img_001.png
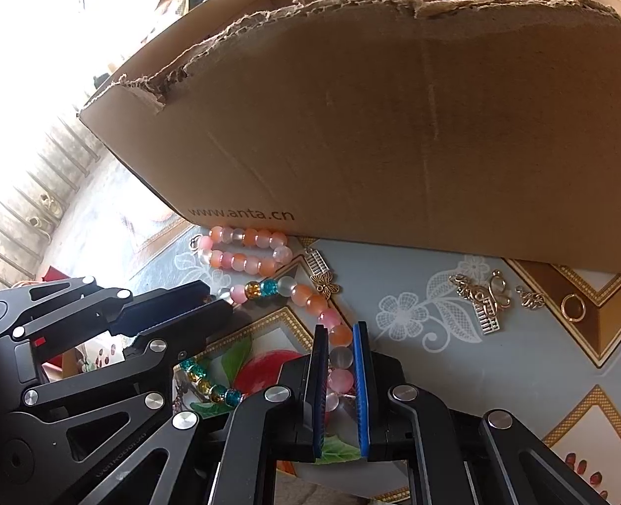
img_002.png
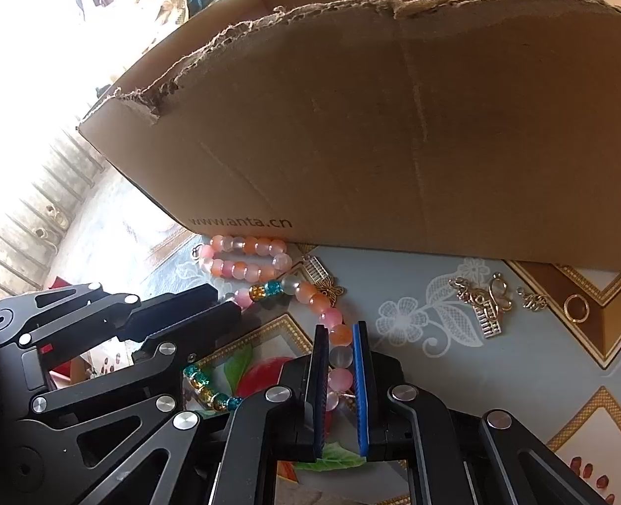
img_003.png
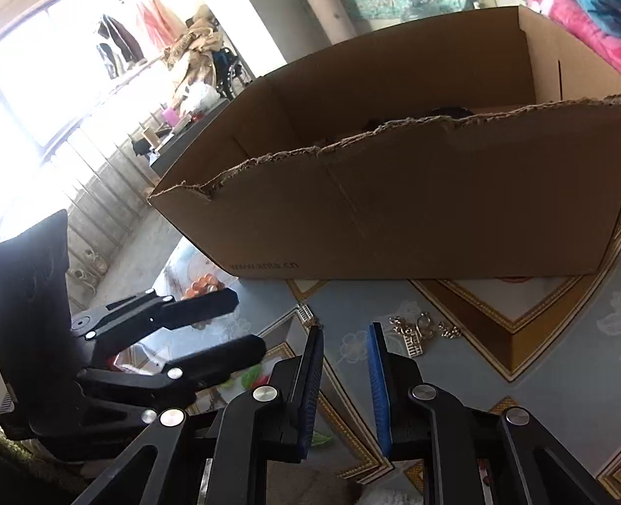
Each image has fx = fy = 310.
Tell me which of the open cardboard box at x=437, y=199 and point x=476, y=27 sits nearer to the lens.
The open cardboard box at x=437, y=199
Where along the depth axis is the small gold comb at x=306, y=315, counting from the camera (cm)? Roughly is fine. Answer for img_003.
21 cm
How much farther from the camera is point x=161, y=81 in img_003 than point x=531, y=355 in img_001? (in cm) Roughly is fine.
191 cm
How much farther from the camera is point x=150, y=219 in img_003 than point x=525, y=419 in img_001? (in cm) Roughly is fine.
197 cm
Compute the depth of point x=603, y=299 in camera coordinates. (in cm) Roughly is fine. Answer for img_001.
10 cm
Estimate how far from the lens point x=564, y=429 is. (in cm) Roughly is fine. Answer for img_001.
8 cm
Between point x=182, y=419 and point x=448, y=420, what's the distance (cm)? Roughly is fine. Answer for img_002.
7 cm
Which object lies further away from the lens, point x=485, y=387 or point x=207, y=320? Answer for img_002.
Point x=207, y=320
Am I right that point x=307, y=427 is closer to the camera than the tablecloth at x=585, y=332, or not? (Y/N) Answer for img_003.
Y
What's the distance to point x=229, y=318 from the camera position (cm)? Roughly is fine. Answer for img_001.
17 cm
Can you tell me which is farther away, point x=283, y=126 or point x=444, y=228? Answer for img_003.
Point x=283, y=126
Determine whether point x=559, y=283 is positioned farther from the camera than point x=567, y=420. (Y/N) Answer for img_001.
Y
